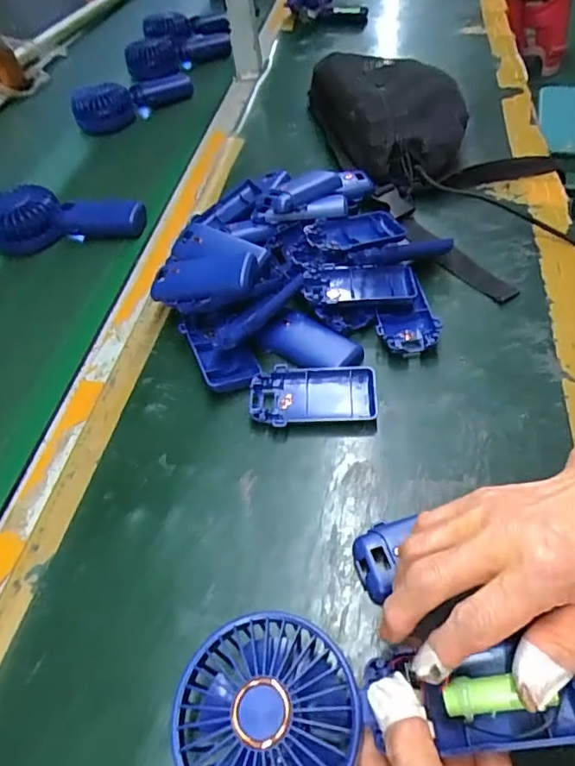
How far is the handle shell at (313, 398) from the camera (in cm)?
39.1
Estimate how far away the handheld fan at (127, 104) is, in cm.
82.0
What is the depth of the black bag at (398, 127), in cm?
61.4
